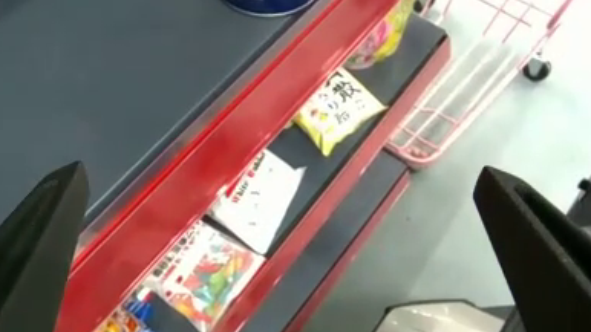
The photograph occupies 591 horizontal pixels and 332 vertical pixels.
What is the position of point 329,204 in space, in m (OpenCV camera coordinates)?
(0.047, 0.056, 0.719)

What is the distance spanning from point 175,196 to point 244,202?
15.56 inches

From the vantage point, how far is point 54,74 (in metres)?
0.26

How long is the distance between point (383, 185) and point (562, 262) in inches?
42.40

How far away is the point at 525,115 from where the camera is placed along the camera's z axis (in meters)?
1.46

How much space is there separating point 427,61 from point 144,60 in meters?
0.65

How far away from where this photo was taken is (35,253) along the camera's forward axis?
0.294ft

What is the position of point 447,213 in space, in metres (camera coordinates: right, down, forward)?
(0.373, 0.122, 1.276)

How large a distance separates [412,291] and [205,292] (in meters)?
0.70

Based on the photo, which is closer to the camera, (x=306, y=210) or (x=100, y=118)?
(x=100, y=118)

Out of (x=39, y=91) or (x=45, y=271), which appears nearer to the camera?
(x=45, y=271)

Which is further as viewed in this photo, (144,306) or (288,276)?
(288,276)

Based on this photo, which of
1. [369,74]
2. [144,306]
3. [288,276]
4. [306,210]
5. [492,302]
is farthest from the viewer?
[492,302]

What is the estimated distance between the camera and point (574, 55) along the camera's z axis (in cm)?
160.6

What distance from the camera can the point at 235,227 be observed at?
2.078 feet

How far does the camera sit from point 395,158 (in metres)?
1.20

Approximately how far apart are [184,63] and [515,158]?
1.28 metres

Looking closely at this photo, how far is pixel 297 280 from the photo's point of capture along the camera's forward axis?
3.376ft

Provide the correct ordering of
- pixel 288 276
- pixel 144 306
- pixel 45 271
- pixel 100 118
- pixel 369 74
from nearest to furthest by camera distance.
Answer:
pixel 45 271
pixel 100 118
pixel 144 306
pixel 369 74
pixel 288 276

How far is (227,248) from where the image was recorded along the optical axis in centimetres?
61.9

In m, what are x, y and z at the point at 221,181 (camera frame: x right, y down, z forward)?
(-0.041, 0.009, 0.273)

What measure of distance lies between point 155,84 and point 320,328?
931mm

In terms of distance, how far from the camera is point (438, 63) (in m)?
0.87
